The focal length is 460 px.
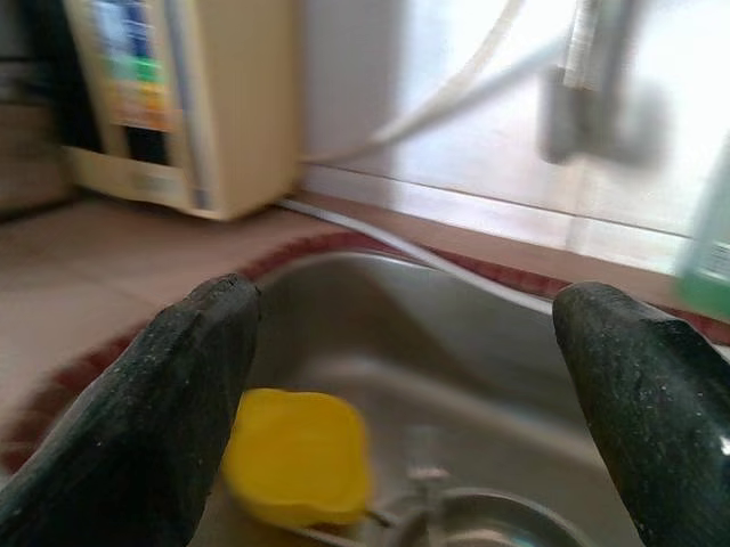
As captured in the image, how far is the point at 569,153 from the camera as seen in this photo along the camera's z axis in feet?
1.110

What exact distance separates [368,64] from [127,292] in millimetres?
312

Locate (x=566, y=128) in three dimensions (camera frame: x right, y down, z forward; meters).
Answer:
(0.150, -0.102, 0.332)

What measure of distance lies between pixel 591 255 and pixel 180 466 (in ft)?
1.440

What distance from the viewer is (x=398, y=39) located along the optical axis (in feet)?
1.424

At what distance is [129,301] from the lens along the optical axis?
1.115 feet

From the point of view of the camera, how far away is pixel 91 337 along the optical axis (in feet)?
0.986

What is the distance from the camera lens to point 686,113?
13.96 inches

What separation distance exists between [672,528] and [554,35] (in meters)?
0.399

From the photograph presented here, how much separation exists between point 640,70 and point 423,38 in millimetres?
186

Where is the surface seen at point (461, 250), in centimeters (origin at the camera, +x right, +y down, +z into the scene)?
(9.4, -1.5, 43.2)

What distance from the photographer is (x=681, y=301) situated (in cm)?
35.9

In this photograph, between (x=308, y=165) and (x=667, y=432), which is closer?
(x=667, y=432)

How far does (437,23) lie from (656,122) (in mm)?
206

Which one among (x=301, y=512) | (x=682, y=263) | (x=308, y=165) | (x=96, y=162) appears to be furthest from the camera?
(x=308, y=165)

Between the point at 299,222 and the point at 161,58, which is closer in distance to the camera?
the point at 161,58

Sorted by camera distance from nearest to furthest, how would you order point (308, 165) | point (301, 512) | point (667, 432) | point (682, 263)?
point (667, 432) → point (301, 512) → point (682, 263) → point (308, 165)

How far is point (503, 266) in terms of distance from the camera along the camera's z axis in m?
0.410

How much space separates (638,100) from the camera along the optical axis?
36.5 centimetres

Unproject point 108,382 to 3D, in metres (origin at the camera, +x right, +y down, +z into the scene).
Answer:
(-0.034, 0.016, 0.061)

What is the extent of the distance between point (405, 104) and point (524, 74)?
11.6cm

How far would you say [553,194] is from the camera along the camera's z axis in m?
0.423

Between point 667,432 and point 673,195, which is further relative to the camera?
point 673,195
